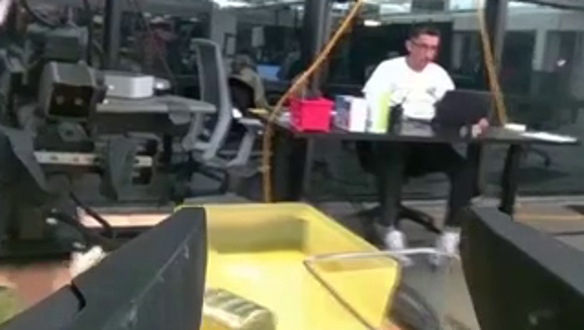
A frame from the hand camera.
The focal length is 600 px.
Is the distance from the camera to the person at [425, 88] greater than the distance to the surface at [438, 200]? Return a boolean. False
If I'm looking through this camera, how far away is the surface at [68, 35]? About 0.60 m.
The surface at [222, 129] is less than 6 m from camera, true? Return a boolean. True
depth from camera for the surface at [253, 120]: About 3.30 m.
